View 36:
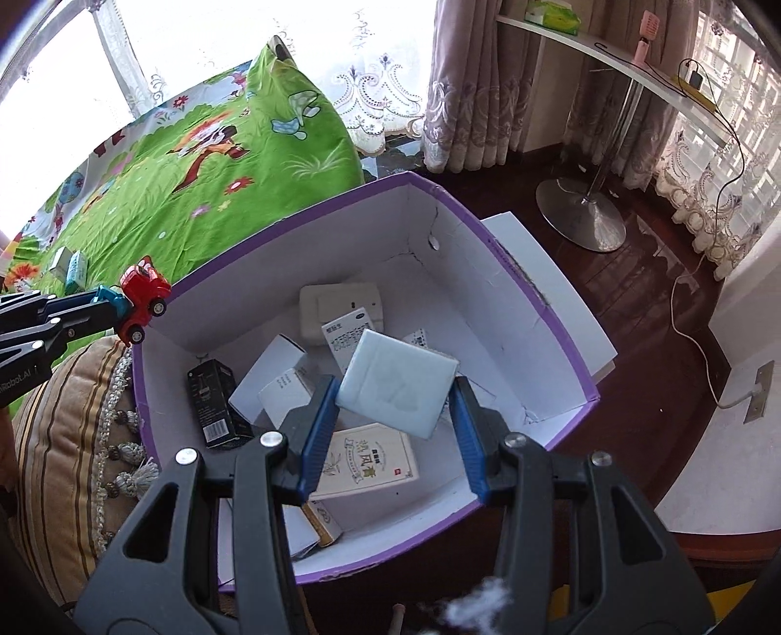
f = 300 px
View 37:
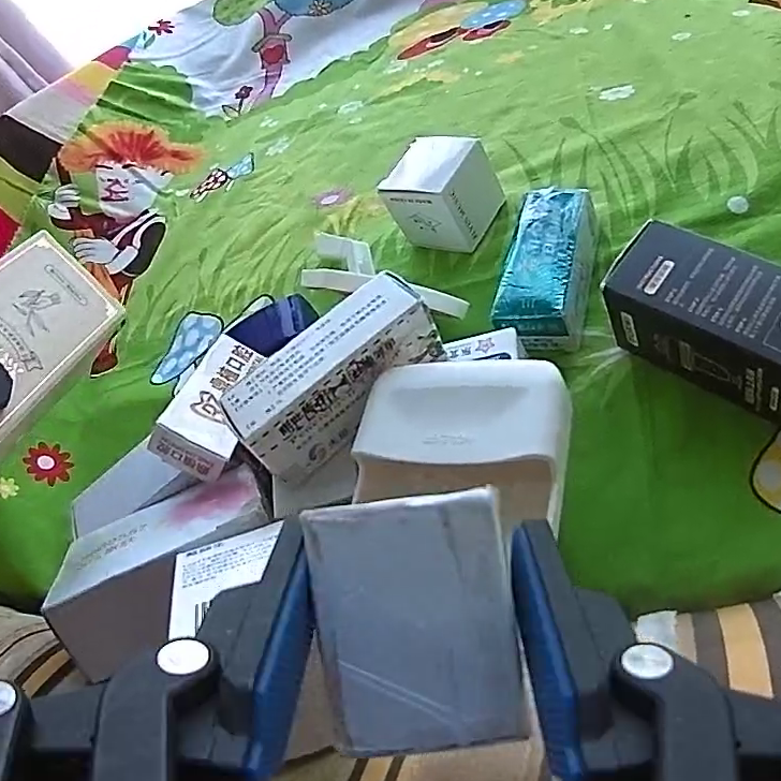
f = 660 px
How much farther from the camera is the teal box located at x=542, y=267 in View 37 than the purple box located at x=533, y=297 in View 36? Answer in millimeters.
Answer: 68 millimeters.
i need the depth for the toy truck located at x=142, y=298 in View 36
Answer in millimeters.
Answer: 143 millimeters.
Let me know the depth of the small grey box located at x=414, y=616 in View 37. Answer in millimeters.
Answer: 100 millimeters.
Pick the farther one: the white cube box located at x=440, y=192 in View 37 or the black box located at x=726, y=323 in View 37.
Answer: The white cube box.
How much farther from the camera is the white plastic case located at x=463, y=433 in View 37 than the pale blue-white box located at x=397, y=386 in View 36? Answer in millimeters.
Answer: 73 millimeters.
